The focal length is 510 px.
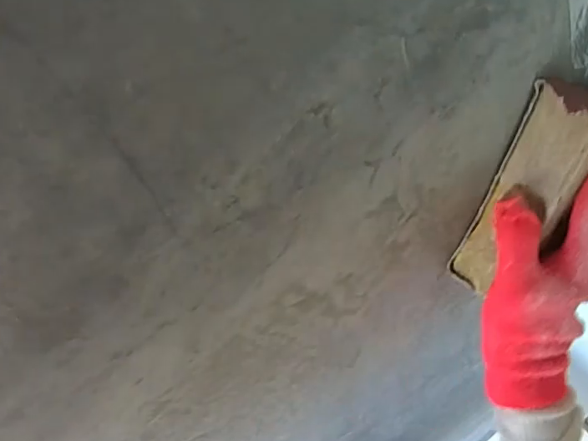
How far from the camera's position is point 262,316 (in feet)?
0.782

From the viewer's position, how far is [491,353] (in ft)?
0.950

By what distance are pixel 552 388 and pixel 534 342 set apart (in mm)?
38

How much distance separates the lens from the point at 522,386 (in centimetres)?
27.7

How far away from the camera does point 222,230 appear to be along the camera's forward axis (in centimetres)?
18.5

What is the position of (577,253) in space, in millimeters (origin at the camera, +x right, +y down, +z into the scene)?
(162, 10, 260)

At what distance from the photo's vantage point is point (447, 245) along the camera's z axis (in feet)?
1.009

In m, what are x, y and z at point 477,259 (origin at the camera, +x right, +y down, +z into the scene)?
(0.115, 0.020, 0.307)

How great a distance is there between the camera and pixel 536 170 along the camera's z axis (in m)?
0.263

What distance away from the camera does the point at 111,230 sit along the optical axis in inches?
6.06

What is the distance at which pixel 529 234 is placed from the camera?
259mm

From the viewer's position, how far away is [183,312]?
0.662ft

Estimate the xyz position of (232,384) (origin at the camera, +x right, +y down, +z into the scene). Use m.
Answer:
(-0.033, 0.088, 0.265)
